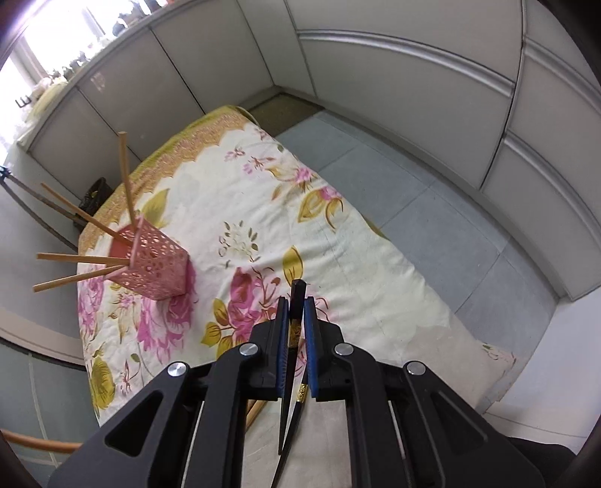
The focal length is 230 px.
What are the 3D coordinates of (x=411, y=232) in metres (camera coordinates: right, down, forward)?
(0.306, -0.042, 0.565)

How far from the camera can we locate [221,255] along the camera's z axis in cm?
30.1

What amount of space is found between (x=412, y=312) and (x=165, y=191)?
1.565 feet

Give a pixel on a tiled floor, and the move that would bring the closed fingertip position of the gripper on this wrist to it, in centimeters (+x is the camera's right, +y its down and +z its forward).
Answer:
[432, 210], offset (38.5, -14.3, 44.1)

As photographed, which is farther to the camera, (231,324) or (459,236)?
(459,236)

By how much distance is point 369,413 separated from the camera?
49mm

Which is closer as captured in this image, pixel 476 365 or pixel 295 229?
pixel 476 365

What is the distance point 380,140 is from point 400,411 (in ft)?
2.845

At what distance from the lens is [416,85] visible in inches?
16.12

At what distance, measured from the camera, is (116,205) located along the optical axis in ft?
1.509

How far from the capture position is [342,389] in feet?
0.217

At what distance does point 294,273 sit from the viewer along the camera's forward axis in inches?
10.10

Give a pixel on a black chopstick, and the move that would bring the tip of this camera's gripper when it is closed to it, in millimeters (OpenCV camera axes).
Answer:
[298, 297], offset (0, -11, -10)

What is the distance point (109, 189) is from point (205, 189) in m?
0.783

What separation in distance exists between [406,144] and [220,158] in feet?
1.874

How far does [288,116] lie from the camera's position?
0.972m

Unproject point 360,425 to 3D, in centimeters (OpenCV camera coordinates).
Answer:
(1.7, 4.6, 4.6)

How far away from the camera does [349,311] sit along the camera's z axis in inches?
8.63

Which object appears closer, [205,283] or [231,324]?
[231,324]

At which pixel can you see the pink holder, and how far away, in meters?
(158,263), 0.252 meters
